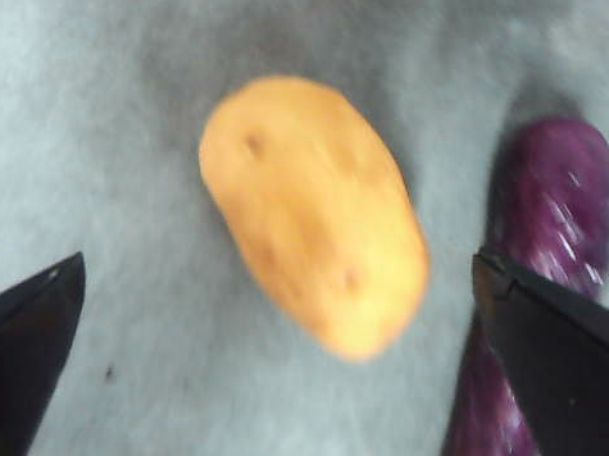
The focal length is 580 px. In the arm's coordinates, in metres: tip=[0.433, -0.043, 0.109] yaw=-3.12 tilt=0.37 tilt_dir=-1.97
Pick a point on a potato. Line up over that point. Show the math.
Potato: pixel (312, 211)
Going straight down, the gripper lands at: (256, 237)
Offset right in the image ≈ 0.016 m
Offset up in the image ≈ 0.009 m
Image right, in the arm's axes = (cos(yaw), sin(yaw)) = (cos(-3.12), sin(-3.12)) = (-1.000, -0.022)
Image up, in the arm's axes = (-sin(yaw), cos(yaw)) = (0.022, -1.000)
Move = offset right * image right + offset up * image up = 0.016 * (-1.000, -0.022) + 0.009 * (0.022, -1.000) = (-0.016, -0.009) m
New position = tip + move = (0.433, -0.043) + (-0.016, -0.009) = (0.417, -0.052) m
Distance to move = sqrt((-0.016)^2 + (-0.009)^2) = 0.018 m
Lined up to begin with (within 0.02 m)? 0.018 < 0.02, so yes
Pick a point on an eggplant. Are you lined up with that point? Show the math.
Eggplant: pixel (546, 222)
Going straight down, the gripper lands at: (256, 237)
Offset right in the image ≈ 0.105 m
Offset up in the image ≈ 0.000 m
Image right, in the arm's axes = (cos(yaw), sin(yaw)) = (cos(-3.12), sin(-3.12)) = (-1.000, -0.022)
Image up, in the arm's axes = (-sin(yaw), cos(yaw)) = (0.022, -1.000)
Move = offset right * image right + offset up * image up = 0.105 * (-1.000, -0.022) + 0.000 * (0.022, -1.000) = (-0.105, -0.002) m
New position = tip + move = (0.433, -0.043) + (-0.105, -0.002) = (0.328, -0.045) m
Distance to move = sqrt((-0.105)^2 + (-0.002)^2) = 0.105 m
Lined up (within 0.02 m)? 0.105 >= 0.02, so no
